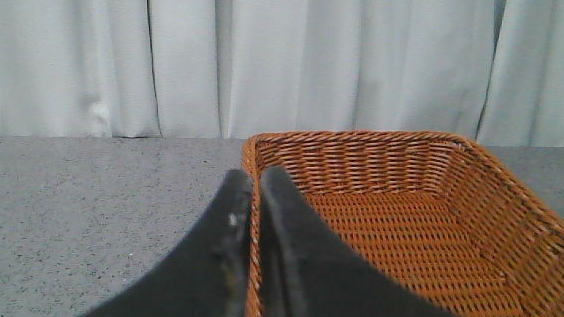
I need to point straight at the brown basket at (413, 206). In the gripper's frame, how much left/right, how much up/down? To center the brown basket at (413, 206) on the tool axis, the gripper moves 165 millimeters right and 214 millimeters down.
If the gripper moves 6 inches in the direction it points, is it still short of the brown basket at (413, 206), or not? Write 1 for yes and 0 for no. 1
